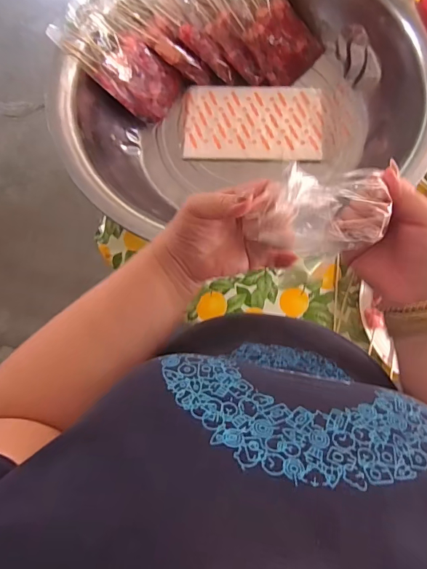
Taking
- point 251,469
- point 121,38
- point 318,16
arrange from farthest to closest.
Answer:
point 318,16 > point 121,38 > point 251,469

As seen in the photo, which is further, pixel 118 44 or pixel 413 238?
pixel 118 44

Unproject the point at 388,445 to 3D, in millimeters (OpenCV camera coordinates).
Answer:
(96, 84, 231)

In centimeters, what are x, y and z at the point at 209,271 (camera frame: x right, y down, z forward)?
(-0.2, -1.6, 39.4)

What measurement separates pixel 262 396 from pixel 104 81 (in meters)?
0.615

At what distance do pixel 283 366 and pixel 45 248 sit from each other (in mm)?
1335

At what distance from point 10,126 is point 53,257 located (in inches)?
23.20

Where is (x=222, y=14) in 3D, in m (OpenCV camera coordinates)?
(0.016, -0.491, 0.681)

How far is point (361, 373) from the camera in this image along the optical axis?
36.2 centimetres

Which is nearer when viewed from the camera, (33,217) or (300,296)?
(300,296)

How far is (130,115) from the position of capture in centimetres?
73.4

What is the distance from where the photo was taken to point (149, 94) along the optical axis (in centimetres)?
71.9

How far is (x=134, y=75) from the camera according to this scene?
687 millimetres

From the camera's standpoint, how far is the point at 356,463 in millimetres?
220

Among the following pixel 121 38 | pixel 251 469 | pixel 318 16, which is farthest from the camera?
pixel 318 16

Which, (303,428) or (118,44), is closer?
(303,428)

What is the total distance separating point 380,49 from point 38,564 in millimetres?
786

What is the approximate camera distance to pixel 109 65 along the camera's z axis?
652 millimetres

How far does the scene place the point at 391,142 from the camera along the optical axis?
61.7 centimetres

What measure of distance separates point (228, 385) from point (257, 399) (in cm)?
1.9

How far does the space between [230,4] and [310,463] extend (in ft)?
2.462

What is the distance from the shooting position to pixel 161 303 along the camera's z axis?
1.280 feet

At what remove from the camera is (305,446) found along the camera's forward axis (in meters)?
0.227
